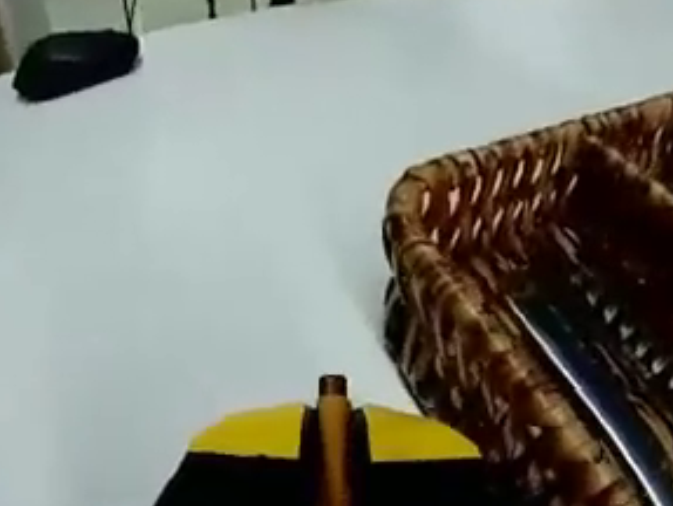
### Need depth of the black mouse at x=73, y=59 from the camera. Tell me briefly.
Estimated at 29.2 cm.

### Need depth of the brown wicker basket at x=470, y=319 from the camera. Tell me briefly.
Estimated at 10.1 cm.

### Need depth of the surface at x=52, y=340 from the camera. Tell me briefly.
Estimated at 15.4 cm.

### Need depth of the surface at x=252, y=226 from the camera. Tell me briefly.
Estimated at 20.1 cm.

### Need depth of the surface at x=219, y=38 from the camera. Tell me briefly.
Estimated at 35.8 cm.

